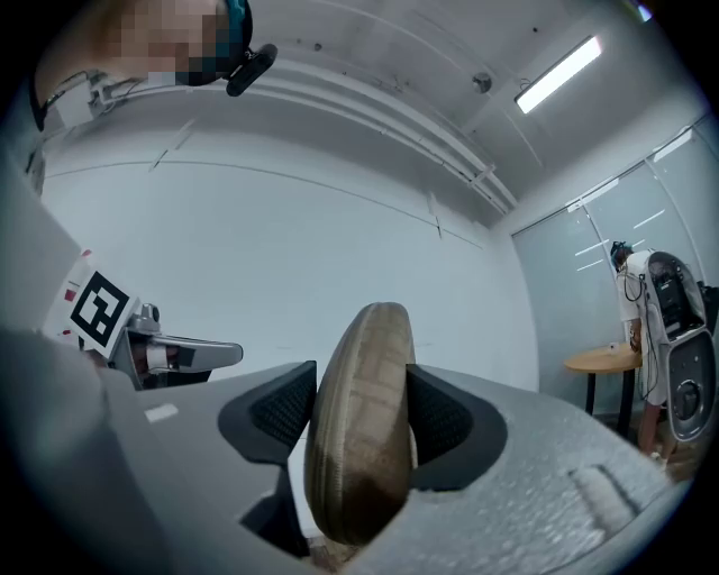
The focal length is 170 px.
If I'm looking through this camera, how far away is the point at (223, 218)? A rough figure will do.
It's 75 cm away.
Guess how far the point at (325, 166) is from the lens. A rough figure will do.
I'd say 115 cm.
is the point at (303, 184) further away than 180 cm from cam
no
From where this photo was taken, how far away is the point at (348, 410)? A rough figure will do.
That's 7 cm.
